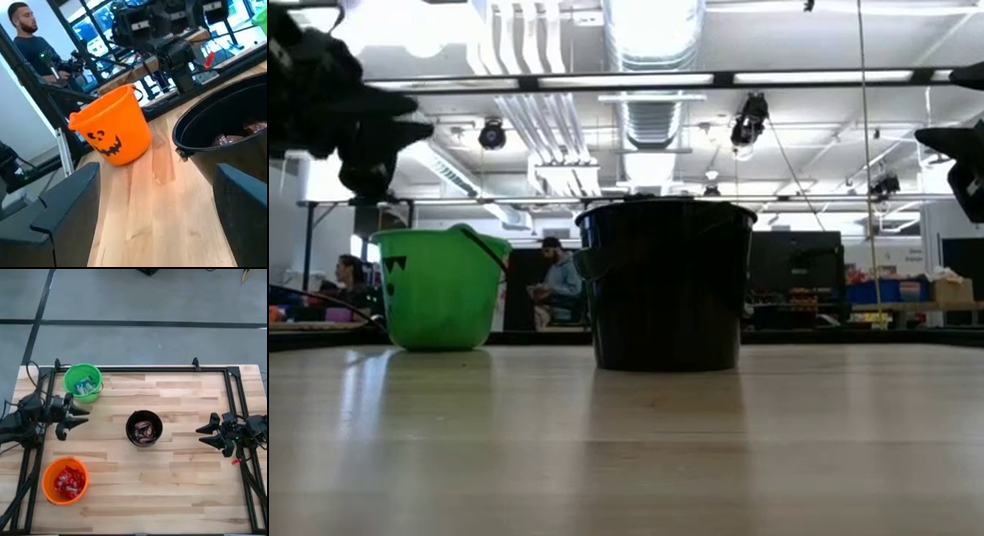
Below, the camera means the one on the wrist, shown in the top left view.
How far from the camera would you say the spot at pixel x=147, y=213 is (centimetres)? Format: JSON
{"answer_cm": 39.2}
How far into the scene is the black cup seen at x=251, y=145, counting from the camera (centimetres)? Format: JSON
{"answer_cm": 22.9}
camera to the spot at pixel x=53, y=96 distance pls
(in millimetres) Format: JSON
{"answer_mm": 823}
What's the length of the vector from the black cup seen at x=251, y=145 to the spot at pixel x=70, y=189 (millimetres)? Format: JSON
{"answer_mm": 188}
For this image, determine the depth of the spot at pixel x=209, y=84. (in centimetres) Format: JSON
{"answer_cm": 71.7}
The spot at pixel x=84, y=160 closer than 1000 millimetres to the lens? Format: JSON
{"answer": true}
